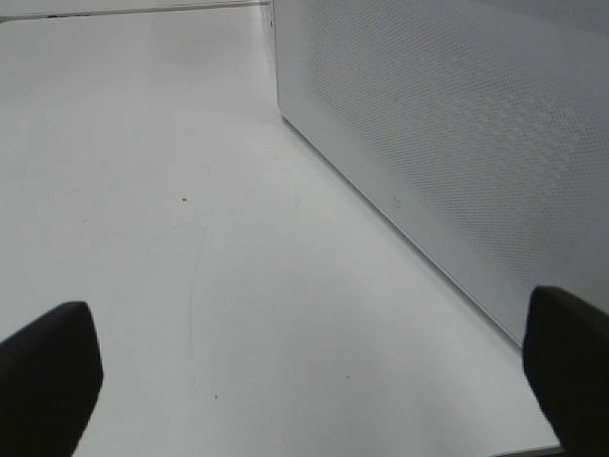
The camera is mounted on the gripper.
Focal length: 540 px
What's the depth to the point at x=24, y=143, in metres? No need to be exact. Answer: Close to 0.53 m.
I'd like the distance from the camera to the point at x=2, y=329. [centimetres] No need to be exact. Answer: It's about 40 cm away.
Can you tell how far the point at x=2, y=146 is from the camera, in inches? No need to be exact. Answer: About 21 in from the camera.
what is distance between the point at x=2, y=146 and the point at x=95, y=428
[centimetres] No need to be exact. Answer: Just about 31 cm.
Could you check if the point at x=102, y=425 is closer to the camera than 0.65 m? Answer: yep
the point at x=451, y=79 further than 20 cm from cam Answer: yep
